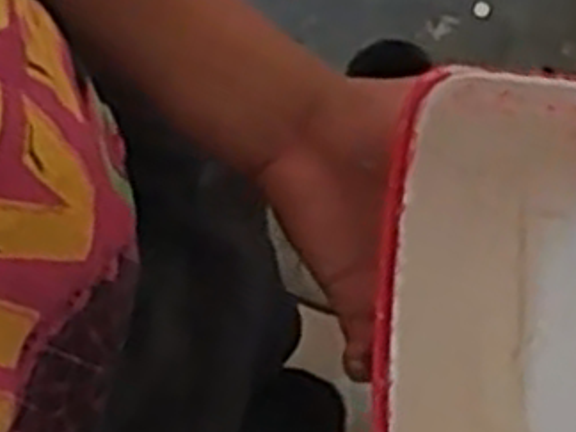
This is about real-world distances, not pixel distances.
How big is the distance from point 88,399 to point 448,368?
0.141 m

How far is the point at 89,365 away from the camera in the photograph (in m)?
0.448

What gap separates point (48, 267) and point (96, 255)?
2.4 centimetres

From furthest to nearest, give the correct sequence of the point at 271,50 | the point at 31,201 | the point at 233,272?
the point at 233,272 > the point at 271,50 > the point at 31,201

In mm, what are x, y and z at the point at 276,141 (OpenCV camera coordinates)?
(-5, -32, 515)

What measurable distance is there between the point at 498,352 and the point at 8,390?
189 millimetres

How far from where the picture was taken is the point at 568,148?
490 mm

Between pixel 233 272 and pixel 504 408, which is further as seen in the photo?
pixel 233 272

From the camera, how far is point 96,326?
448mm

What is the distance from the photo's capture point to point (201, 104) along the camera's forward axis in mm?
510

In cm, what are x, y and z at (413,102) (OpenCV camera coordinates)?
(4.4, -4.0, 42.2)

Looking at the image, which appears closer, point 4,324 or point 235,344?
point 4,324

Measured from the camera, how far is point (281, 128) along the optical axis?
1.687 feet

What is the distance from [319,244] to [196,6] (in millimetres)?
114

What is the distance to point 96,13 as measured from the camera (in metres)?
0.501

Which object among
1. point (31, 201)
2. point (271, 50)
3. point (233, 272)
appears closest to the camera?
point (31, 201)

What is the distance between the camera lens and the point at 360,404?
60.76 inches

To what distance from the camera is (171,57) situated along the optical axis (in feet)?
1.664

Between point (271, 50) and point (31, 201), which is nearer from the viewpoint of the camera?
point (31, 201)

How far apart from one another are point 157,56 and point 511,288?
17.5 centimetres

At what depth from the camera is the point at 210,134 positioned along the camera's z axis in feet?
1.685

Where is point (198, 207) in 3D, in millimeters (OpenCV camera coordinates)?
(-44, -4, 606)

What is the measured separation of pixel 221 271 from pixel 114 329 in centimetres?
17.7
